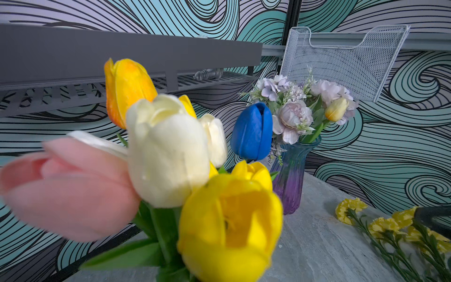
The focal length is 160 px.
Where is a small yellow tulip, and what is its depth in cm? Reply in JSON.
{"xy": [129, 83], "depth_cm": 9.9}
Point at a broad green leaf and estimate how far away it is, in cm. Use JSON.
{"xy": [140, 253], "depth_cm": 7.5}
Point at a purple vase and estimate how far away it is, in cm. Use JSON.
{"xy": [287, 183], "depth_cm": 41.4}
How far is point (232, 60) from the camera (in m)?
0.255
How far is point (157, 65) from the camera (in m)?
0.182
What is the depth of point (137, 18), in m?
0.280
